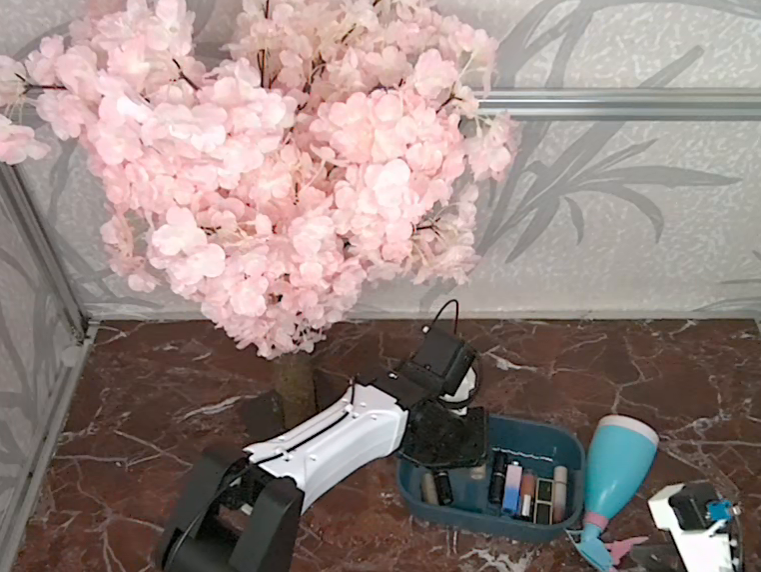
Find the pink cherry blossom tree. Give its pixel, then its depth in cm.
(279, 157), 68.0 cm
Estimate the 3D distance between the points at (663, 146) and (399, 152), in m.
0.554
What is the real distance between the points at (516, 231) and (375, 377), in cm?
51.1
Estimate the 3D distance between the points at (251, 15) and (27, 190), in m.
0.478
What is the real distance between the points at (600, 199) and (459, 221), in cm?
43.0
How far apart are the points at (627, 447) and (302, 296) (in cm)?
50.9
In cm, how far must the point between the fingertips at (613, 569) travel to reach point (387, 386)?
28.0
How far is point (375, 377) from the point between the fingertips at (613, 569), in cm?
29.8
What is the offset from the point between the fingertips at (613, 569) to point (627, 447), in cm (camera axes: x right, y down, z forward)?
10.4, -9.1, 28.7
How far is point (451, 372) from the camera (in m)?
0.815
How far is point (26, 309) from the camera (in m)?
1.128
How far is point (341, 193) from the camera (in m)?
0.689
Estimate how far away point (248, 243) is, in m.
0.618
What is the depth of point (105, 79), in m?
0.489
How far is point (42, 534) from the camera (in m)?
0.987
